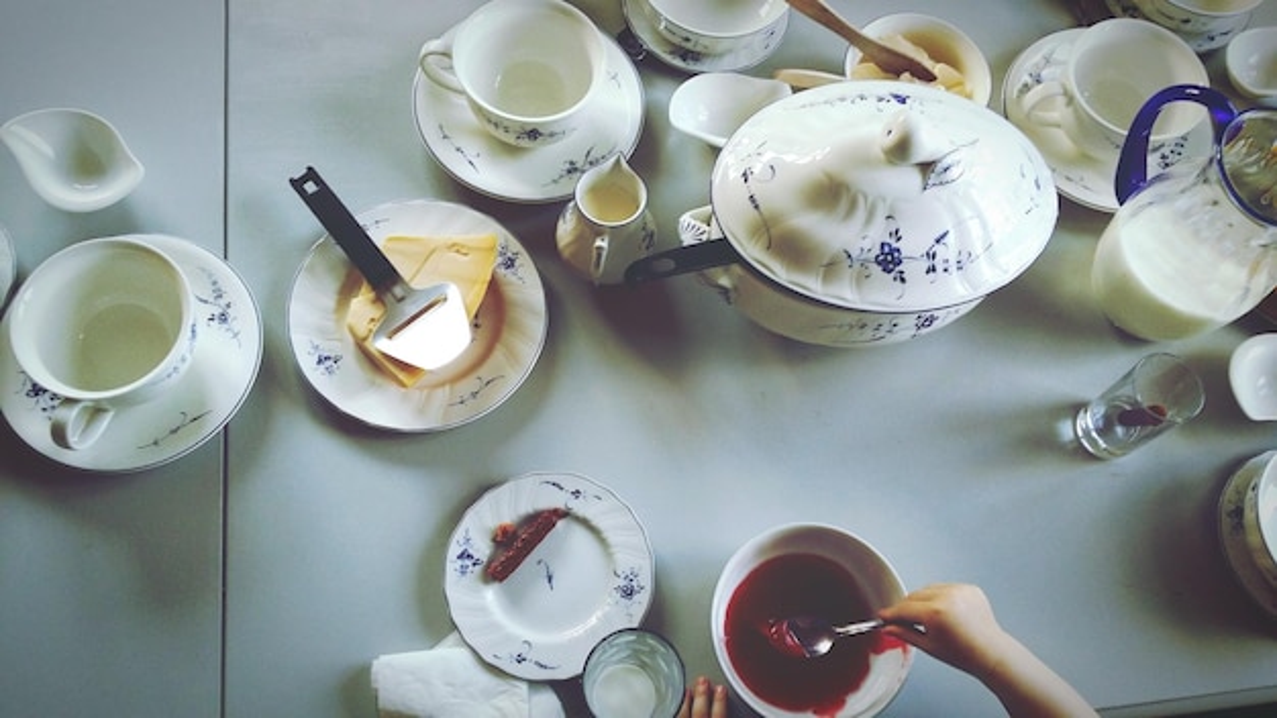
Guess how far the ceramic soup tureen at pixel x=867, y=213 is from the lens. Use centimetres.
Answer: 78.9
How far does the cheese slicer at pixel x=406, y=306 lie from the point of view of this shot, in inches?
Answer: 36.2
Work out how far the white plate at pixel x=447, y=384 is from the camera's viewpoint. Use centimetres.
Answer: 92.9
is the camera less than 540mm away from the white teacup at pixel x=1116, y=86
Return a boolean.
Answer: false
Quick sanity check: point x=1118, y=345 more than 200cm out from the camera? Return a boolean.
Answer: false
